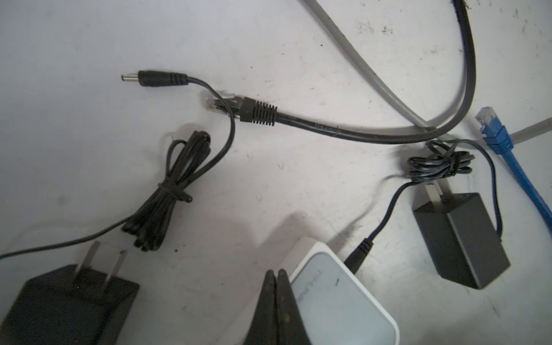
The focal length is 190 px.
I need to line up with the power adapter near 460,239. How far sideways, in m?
Right: 0.118m.
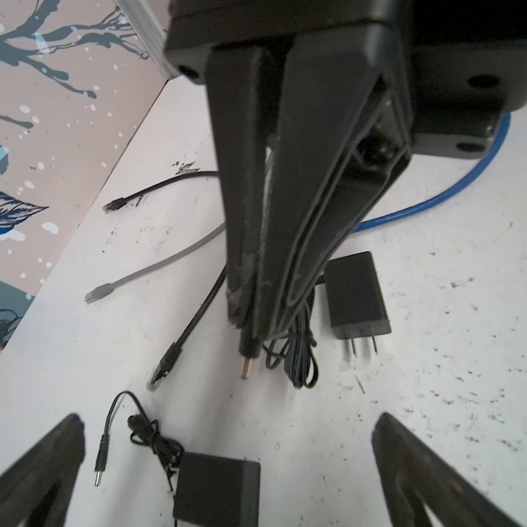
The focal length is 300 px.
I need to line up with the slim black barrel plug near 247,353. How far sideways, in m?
Right: 0.009m.
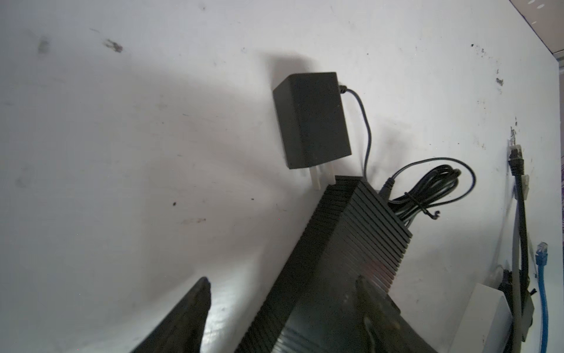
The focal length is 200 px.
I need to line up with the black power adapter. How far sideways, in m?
Right: 0.019m.
